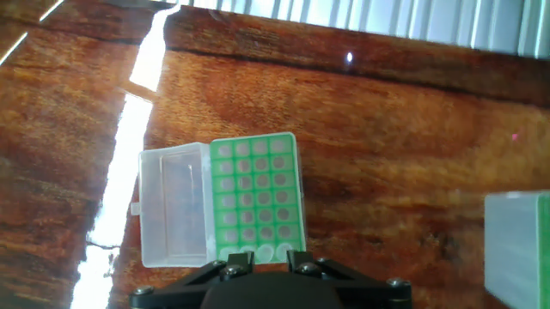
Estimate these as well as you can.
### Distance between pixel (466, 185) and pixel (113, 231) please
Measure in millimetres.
462 millimetres

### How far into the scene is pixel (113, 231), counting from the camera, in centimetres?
52.3 centimetres

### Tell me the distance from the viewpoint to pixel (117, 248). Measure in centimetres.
52.0 centimetres

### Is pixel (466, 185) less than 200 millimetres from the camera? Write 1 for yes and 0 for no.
0

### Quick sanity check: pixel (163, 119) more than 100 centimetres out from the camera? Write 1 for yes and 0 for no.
0

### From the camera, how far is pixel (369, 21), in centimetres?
52.1 centimetres

